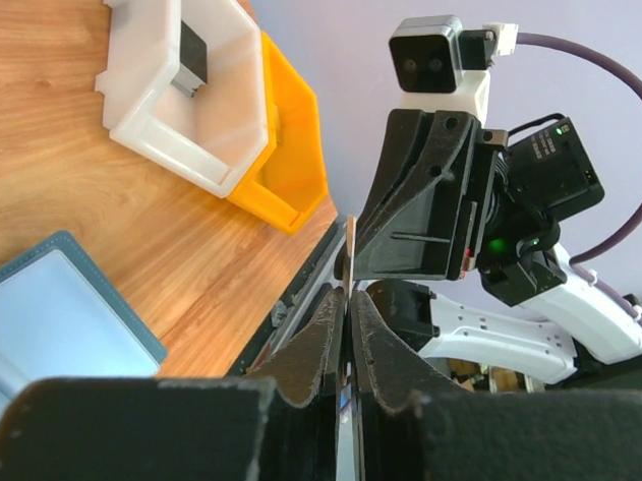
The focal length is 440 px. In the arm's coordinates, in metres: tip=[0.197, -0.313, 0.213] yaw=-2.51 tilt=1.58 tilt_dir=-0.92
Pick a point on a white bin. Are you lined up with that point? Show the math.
White bin: pixel (222, 134)
Going straight down, the gripper lands at: (4, 395)
Error right in the image ≈ 0.054 m
Error up in the image ≈ 0.267 m
Image right, in the arm's axes = (cos(yaw), sin(yaw)) = (cos(-2.51), sin(-2.51)) = (-0.807, -0.590)
Image up, in the arm's axes = (-sin(yaw), cos(yaw)) = (0.590, -0.807)
Move = error right · image right + error up · image up = 0.054 · (-0.807, -0.590) + 0.267 · (0.590, -0.807) = (0.114, -0.247) m
Goal = tip + move = (0.197, -0.313) + (0.114, -0.247) = (0.311, -0.560) m
Length of the move = √(0.114² + (-0.247)²) = 0.272 m
Lined up (within 0.02 m)? 0.272 ≥ 0.02, so no
